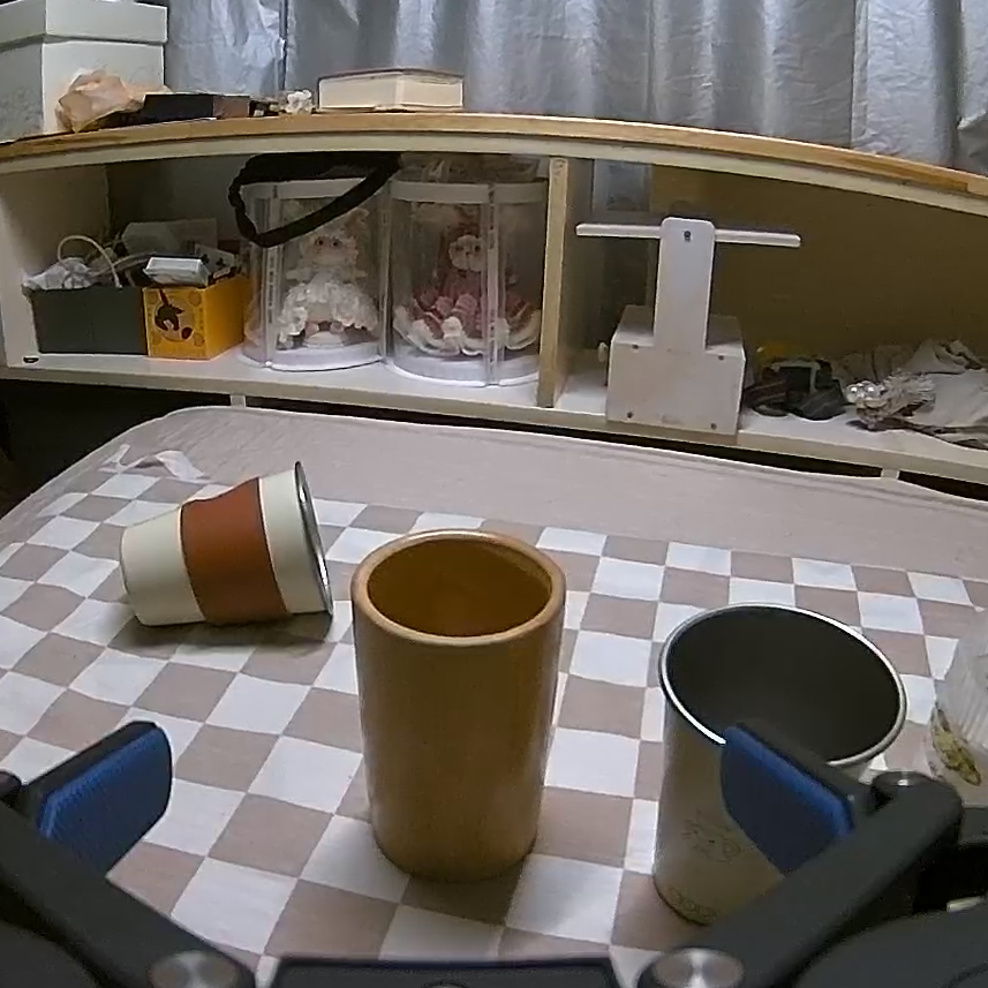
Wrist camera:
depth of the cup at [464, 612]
~0.320 metres

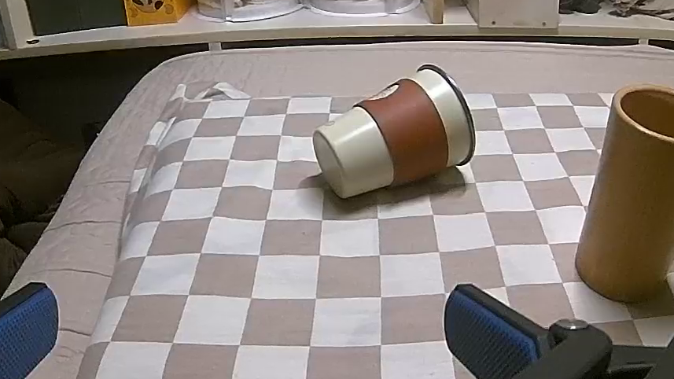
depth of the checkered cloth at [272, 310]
~0.353 metres

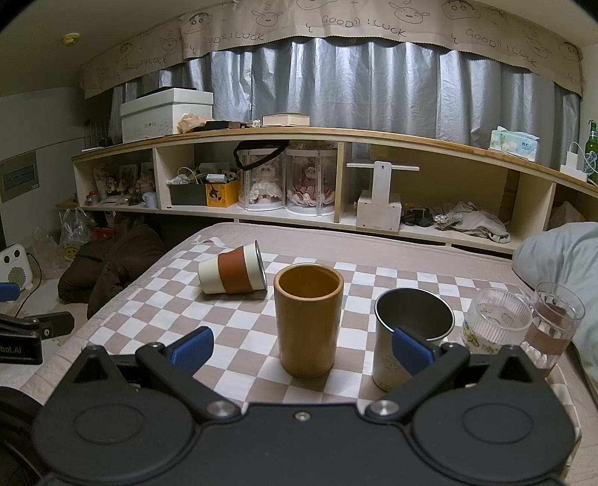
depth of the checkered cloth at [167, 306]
~0.422 metres

